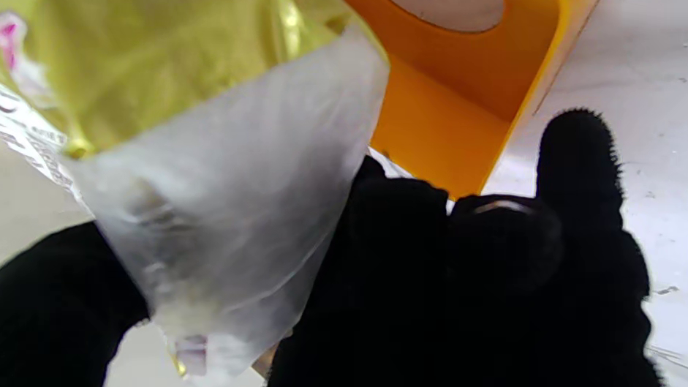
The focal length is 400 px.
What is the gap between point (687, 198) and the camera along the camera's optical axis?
0.546 ft

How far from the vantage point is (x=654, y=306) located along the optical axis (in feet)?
0.724

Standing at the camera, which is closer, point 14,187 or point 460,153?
point 460,153

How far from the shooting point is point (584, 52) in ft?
0.529

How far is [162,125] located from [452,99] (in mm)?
173

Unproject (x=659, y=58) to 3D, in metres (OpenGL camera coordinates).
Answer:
(0.119, 0.051, -0.142)

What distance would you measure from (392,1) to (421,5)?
0.019m

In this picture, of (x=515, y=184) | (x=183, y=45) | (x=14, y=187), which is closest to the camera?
(x=183, y=45)

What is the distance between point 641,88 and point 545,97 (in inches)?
1.61

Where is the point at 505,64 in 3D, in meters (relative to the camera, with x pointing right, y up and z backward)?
(0.078, 0.062, -0.191)

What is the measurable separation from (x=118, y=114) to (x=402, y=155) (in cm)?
14.3

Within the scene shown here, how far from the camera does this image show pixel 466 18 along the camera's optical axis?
0.626 feet

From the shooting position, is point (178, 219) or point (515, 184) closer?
point (178, 219)

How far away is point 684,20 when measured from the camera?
5.13 inches

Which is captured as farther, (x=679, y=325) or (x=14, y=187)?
(x=14, y=187)

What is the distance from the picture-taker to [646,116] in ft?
0.520

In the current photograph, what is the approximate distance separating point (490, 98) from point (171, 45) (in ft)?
0.543

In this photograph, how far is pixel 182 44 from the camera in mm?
92

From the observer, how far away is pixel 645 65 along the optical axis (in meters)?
0.147

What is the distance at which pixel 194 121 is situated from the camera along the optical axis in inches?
3.62

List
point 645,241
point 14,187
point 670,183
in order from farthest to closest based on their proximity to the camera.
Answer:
1. point 14,187
2. point 645,241
3. point 670,183

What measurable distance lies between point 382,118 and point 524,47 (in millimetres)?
79

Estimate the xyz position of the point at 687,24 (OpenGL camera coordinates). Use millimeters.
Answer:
(119, 59, -130)
